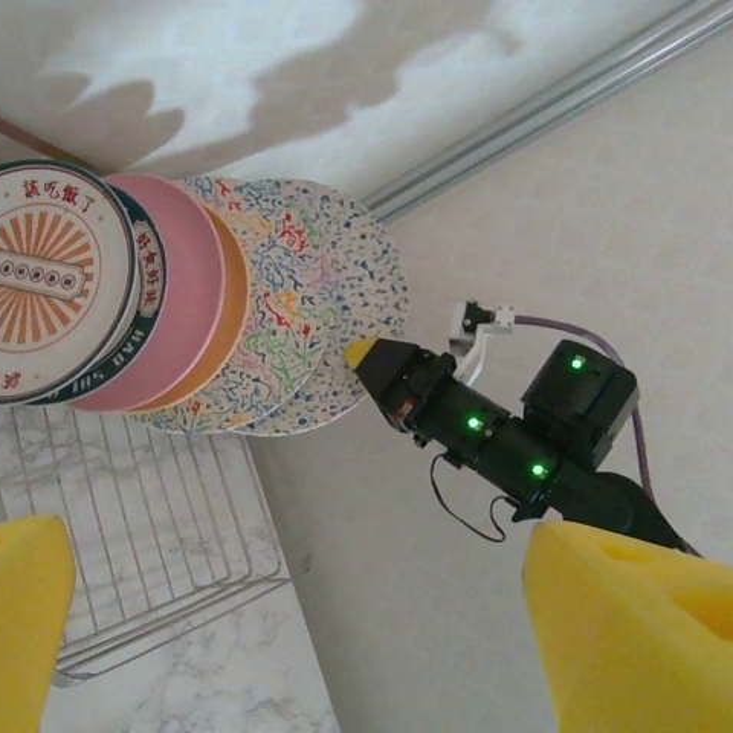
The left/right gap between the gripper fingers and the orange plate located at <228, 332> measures 5.9 centimeters to the left.
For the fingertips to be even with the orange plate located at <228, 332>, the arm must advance 35.7 centimeters.
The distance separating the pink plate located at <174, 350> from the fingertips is 36.3 centimeters.
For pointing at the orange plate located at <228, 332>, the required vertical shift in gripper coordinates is down.
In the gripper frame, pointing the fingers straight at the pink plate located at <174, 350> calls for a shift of 9.4 centimeters to the left and 13.8 centimeters down.
